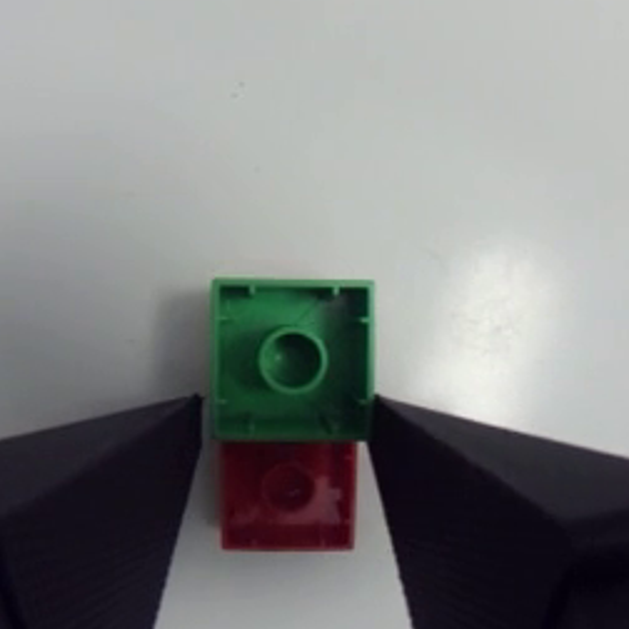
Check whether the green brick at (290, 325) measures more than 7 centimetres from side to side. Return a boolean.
False
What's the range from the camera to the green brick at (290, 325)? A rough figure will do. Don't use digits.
Eleven centimetres.
